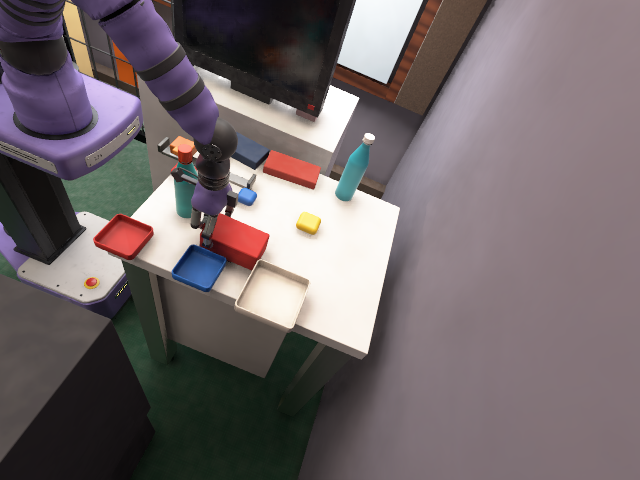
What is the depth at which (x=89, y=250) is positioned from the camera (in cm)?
132.6

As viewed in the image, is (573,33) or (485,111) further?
(485,111)

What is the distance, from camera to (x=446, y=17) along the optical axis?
1.408m

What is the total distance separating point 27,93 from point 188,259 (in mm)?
455

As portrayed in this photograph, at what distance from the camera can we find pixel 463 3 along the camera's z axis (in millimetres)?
1360

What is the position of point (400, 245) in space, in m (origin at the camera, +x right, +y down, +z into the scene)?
(0.275, 0.019, 1.220)

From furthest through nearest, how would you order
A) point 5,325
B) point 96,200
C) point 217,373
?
1. point 96,200
2. point 217,373
3. point 5,325

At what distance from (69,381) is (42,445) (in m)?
0.090

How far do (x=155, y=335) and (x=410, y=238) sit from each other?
889mm

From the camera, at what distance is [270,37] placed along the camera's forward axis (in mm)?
1001

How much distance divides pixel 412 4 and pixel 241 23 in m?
0.788

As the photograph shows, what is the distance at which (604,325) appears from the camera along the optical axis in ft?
1.088

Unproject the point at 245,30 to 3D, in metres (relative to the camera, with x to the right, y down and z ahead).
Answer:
(-0.210, -0.590, 1.007)

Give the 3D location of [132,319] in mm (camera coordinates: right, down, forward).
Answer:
(-767, 325, 1462)

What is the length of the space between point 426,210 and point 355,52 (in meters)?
0.929

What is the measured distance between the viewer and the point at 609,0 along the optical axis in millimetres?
557

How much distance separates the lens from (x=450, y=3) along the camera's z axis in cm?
137.2

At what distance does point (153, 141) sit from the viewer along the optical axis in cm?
132.4

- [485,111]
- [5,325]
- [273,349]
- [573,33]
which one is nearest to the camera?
[5,325]

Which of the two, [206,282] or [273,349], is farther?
[273,349]

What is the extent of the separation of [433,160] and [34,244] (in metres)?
1.382

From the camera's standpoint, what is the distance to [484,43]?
1235 millimetres

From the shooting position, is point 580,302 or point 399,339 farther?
point 399,339
